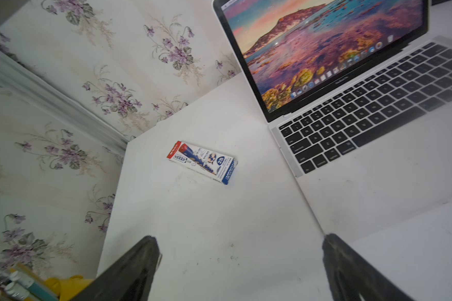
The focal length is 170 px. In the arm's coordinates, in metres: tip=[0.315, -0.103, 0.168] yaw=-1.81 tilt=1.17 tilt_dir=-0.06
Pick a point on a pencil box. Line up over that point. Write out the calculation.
Pencil box: at (202, 162)
Where the gripper would land: (293, 267)
Offset right in the image ≈ -0.148 m
Offset up in the image ≈ 0.172 m
Image right, in the arm's axes = (cos(yaw), sin(yaw)) = (cos(-1.81), sin(-1.81)) = (-0.237, -0.972)
Image up, in the arm's axes = (-sin(yaw), cos(yaw)) = (0.972, -0.237)
Move = offset right * image right + offset up * image up = -0.148 * (-0.237, -0.972) + 0.172 * (0.972, -0.237) = (0.202, 0.103) m
Goal = tip + move = (0.315, -0.103) + (0.202, 0.103) = (0.517, 0.000) m
Length of the move = sqrt(0.202^2 + 0.103^2) = 0.227 m
Lined up before the move (within 0.02 m)? 0.227 >= 0.02, so no
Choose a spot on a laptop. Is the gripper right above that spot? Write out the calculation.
Laptop: at (397, 179)
Where the gripper would land: (293, 267)
Offset right in the image ≈ 0.140 m
Offset up in the image ≈ 0.077 m
Image right, in the arm's axes = (cos(yaw), sin(yaw)) = (cos(-1.81), sin(-1.81)) = (-0.237, -0.972)
Image up, in the arm's axes = (-sin(yaw), cos(yaw)) = (0.972, -0.237)
Move = offset right * image right + offset up * image up = 0.140 * (-0.237, -0.972) + 0.077 * (0.972, -0.237) = (0.042, -0.154) m
Goal = tip + move = (0.315, -0.103) + (0.042, -0.154) = (0.357, -0.257) m
Length of the move = sqrt(0.042^2 + (-0.154)^2) = 0.160 m
Lined up (within 0.02 m)? 0.160 >= 0.02, so no
